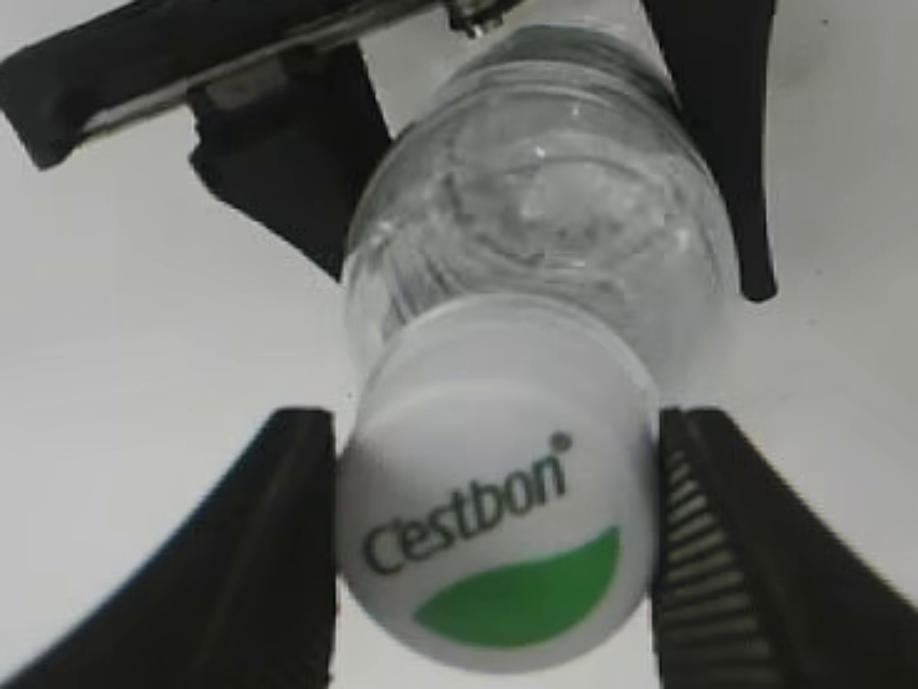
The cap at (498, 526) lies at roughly 4.0 inches from the camera.
